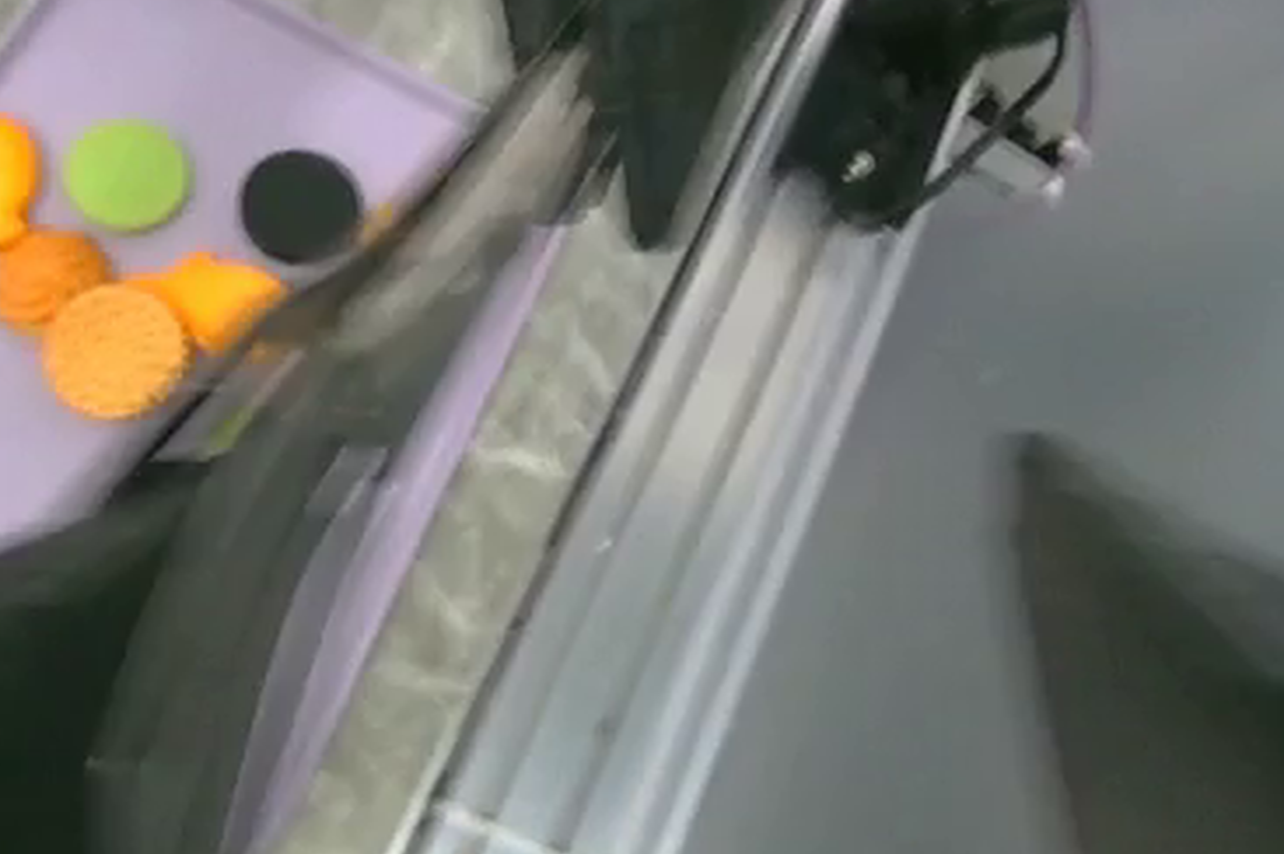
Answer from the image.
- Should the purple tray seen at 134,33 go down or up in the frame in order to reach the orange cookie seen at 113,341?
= down
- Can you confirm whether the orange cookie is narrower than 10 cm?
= yes
